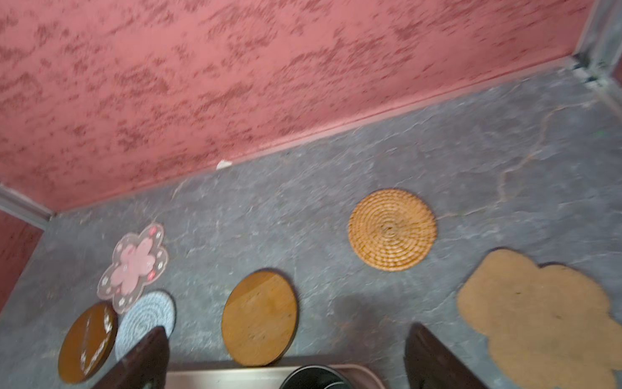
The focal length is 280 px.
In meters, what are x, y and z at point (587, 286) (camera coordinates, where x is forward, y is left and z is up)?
(0.297, -0.256, -0.080)

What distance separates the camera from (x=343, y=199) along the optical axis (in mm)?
435

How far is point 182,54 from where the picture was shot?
400mm

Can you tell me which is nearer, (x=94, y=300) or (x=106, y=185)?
(x=94, y=300)

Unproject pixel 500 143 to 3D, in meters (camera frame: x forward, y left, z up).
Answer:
(0.402, -0.248, 0.065)

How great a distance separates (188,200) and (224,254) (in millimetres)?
165

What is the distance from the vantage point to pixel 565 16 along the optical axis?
0.418 metres

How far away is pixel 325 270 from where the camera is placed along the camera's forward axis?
390mm

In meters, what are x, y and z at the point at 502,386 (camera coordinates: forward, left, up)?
(0.286, -0.173, -0.164)

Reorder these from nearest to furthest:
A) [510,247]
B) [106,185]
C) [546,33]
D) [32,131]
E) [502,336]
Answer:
[502,336], [510,247], [546,33], [32,131], [106,185]

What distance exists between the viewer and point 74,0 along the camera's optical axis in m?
0.330

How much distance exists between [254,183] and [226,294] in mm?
185

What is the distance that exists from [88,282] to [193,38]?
490 millimetres

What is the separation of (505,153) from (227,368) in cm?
44.4

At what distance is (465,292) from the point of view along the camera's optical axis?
0.324m

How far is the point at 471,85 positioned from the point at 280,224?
0.369 m

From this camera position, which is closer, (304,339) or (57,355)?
(304,339)

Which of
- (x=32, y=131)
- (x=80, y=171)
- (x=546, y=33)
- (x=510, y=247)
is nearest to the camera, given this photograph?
(x=510, y=247)

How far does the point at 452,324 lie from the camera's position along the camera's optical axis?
319 mm

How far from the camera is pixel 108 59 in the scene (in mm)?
397

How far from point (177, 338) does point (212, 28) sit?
42.2 cm

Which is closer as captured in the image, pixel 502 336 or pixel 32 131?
pixel 502 336

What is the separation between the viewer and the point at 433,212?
0.382m
